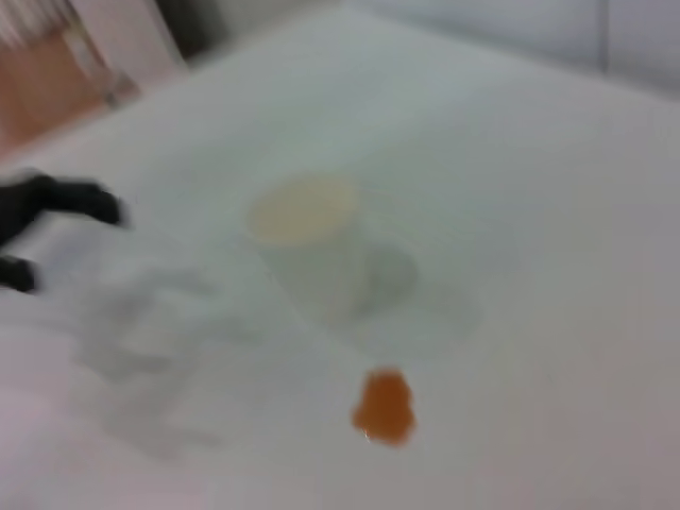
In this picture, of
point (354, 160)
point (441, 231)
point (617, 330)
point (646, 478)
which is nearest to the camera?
point (646, 478)

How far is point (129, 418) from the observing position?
414 millimetres

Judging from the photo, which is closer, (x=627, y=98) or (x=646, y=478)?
(x=646, y=478)

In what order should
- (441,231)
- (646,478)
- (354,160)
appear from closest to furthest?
1. (646,478)
2. (441,231)
3. (354,160)

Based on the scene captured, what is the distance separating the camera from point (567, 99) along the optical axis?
23.17 inches

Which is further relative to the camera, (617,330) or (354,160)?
(354,160)

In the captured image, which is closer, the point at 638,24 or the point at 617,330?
the point at 617,330

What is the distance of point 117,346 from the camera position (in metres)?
0.471

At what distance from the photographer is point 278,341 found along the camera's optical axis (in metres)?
0.433

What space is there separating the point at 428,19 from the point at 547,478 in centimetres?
59.6

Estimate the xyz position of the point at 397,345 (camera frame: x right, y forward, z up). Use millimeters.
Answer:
(32, 405, -56)

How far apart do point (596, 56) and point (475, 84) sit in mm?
114

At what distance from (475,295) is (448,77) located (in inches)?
13.26

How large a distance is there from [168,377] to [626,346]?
0.940 ft

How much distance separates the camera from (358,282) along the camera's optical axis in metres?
0.421

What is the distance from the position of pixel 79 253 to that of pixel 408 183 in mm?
302

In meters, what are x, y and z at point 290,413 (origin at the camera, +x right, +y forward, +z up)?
(-0.034, 0.383, -0.093)

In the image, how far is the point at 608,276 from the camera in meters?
0.410

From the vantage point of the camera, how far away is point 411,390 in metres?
0.375

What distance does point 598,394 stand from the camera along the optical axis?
34.5 centimetres

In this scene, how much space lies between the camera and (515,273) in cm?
43.0

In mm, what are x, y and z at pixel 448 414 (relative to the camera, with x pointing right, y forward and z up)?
(56, 357, -88)

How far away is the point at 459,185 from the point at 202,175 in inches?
10.41
